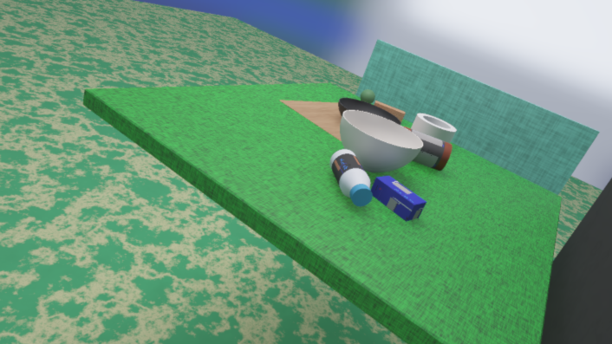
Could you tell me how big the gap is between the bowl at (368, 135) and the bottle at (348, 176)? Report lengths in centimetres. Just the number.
1.7

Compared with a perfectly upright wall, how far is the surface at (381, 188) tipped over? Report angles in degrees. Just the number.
1

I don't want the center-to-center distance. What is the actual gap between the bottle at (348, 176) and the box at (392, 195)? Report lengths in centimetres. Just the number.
1.8

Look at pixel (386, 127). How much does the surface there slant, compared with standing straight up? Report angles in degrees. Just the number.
9

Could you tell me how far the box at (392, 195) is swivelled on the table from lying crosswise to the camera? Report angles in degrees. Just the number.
49

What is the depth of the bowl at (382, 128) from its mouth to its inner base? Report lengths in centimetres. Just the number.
7.4

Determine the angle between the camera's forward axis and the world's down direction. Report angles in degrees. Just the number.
66

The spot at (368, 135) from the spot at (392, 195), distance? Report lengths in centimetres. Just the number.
10.7

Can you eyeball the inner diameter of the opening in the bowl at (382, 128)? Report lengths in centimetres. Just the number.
14.8

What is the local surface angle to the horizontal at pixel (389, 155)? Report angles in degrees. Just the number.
76

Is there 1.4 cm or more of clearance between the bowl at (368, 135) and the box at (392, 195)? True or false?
True

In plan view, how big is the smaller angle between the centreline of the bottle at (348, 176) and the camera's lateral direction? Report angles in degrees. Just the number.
80

